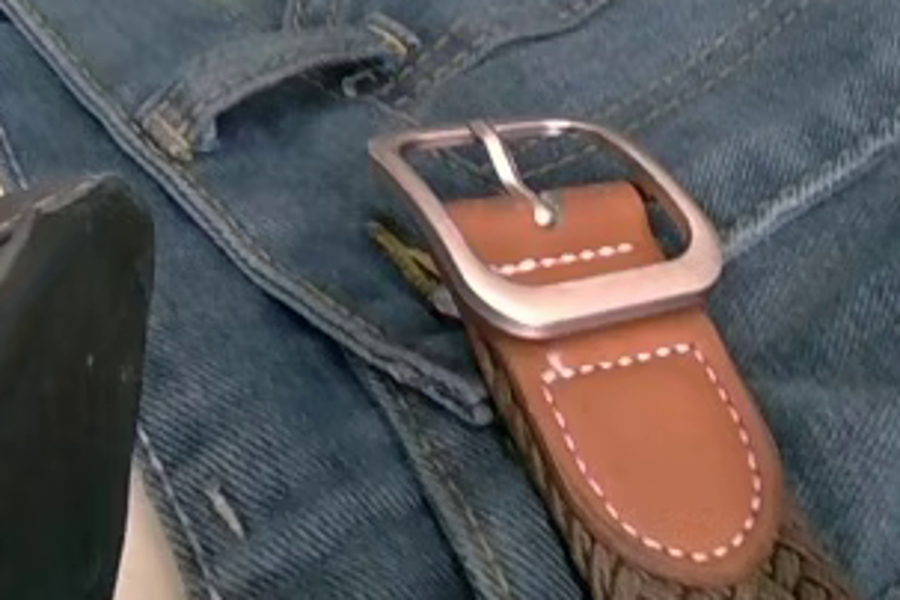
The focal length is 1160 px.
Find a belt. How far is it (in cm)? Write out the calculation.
Pixel: (637, 429)
Opposite edges: (523, 463), (731, 361)
Apparent size = sqrt((731 - 523)^2 + (463 - 361)^2) = 232 px
True size: about 2.9 cm
Distance = focal length * true size / apparent size = 1160 * 2.9 / 232 = 14.5 cm
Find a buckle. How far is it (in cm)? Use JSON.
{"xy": [533, 310], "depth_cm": 14.6}
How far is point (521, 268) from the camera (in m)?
0.153
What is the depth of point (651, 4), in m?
0.219
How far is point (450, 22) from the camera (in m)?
0.227
